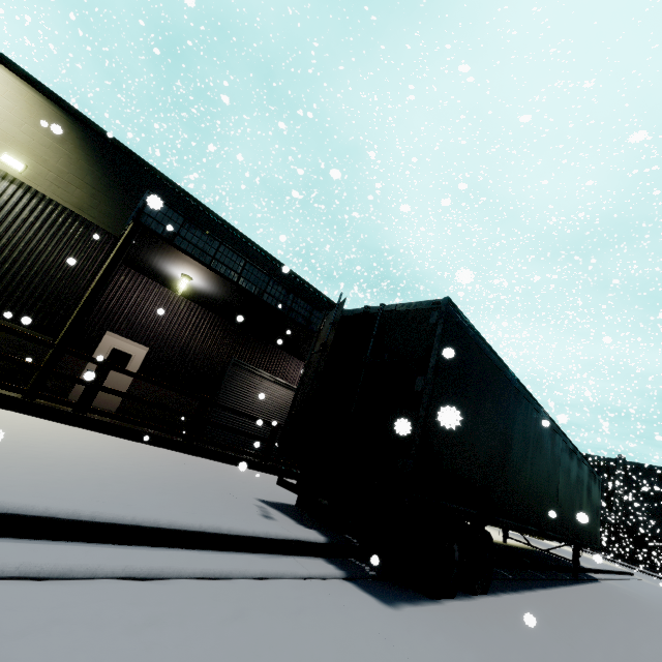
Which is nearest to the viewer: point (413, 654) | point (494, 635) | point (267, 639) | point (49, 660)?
point (49, 660)

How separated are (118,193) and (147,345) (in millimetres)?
5295

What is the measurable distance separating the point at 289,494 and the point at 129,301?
9.45 metres

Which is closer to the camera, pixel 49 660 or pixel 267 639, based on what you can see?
pixel 49 660

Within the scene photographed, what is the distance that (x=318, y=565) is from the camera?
154 inches

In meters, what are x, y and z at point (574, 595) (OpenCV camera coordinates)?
(5.95, 6.46, 8.09)

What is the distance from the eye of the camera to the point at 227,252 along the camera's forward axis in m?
12.9

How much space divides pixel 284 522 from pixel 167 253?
8.61 meters

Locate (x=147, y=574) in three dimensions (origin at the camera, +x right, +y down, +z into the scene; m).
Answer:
(-1.41, 1.87, 2.55)

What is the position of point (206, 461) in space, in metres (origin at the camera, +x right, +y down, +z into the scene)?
(-3.04, 3.19, 8.07)

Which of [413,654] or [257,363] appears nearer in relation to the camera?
[413,654]

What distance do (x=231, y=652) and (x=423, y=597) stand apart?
3.19 metres

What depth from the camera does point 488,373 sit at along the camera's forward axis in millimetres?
5875

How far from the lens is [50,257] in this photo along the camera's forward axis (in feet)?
30.1

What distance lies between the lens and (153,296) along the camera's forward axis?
12.7 meters

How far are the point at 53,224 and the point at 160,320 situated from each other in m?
4.57

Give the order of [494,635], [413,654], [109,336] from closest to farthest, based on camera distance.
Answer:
[413,654] < [494,635] < [109,336]

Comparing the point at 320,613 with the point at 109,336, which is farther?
the point at 109,336

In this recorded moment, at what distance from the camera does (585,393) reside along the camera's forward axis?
10805 millimetres

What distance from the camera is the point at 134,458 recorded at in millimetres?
5598

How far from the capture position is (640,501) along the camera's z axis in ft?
181

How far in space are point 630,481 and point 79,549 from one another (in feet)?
262

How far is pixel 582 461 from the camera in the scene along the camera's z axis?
11.5 meters
